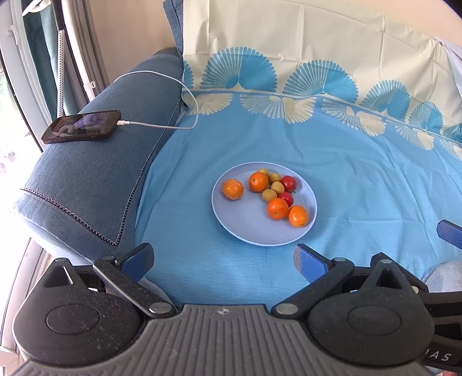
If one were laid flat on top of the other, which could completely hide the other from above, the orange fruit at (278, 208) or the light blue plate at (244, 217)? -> the light blue plate
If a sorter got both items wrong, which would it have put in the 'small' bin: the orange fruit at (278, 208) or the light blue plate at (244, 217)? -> the light blue plate
